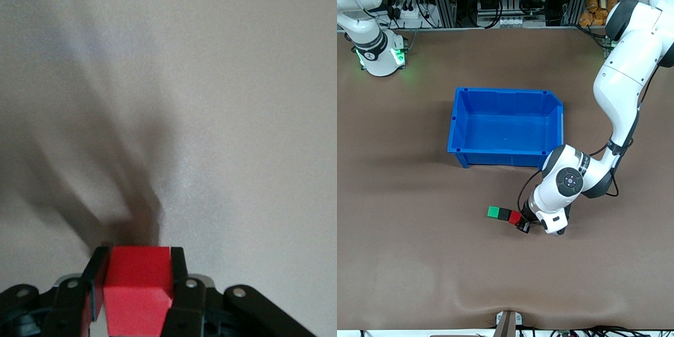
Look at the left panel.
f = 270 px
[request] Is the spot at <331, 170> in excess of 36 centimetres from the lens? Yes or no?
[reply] No.
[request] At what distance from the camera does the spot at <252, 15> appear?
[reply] 13.6 centimetres.
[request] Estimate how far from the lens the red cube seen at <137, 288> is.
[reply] 13.1 centimetres.
